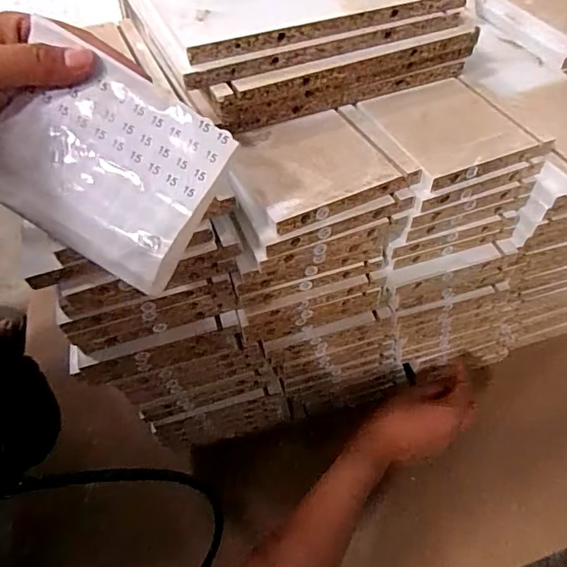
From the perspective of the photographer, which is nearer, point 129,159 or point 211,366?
point 129,159

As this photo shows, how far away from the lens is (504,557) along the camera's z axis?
1.332 ft

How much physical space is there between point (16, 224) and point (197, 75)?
80.3cm

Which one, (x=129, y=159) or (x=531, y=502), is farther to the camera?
(x=531, y=502)

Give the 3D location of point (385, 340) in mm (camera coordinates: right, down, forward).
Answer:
(101, 56, 437)

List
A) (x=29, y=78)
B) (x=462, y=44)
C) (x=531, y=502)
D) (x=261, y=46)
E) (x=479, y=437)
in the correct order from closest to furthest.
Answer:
(x=29, y=78) → (x=261, y=46) → (x=462, y=44) → (x=531, y=502) → (x=479, y=437)

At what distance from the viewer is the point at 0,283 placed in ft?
2.824

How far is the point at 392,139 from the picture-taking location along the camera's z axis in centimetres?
35.5

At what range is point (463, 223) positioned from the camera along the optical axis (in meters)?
0.358

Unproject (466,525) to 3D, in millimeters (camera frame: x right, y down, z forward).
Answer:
(184, 243, 431)

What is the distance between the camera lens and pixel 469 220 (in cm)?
35.8

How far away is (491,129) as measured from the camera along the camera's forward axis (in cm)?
35.8

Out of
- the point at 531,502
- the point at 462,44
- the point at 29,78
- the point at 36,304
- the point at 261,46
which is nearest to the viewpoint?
the point at 29,78

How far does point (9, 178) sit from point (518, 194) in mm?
357

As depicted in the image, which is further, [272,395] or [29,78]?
[272,395]

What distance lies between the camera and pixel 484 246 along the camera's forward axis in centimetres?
37.7

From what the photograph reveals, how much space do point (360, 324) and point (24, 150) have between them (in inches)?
10.63

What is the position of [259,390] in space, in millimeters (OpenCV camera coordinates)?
(-21, 101, 430)

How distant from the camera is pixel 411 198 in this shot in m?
0.332

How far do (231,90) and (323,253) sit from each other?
0.133m

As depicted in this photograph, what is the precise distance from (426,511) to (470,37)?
450mm

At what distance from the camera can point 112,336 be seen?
0.346 metres

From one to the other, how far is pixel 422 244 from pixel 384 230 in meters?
0.041
